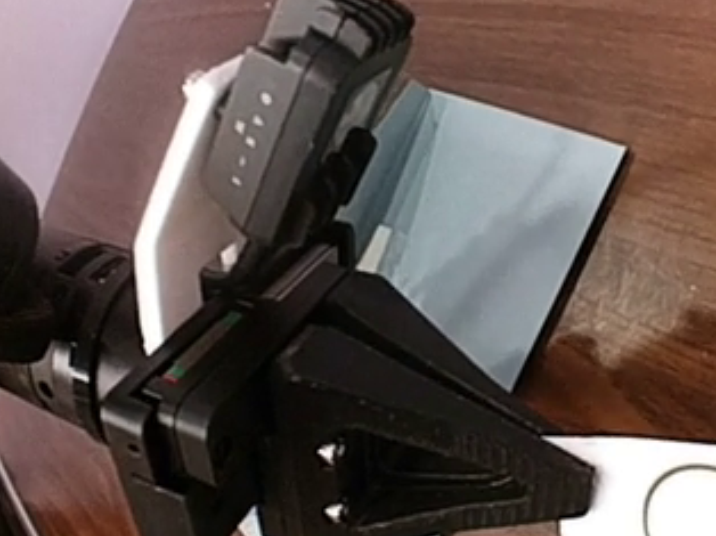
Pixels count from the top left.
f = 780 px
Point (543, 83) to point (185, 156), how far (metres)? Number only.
0.176
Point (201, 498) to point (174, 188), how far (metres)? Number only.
0.071
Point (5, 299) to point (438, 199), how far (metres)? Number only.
0.178
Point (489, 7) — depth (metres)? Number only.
0.326
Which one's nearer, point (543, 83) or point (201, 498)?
point (201, 498)
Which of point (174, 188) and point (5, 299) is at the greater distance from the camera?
point (5, 299)
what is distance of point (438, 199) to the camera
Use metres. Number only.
0.312
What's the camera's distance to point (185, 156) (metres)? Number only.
0.160
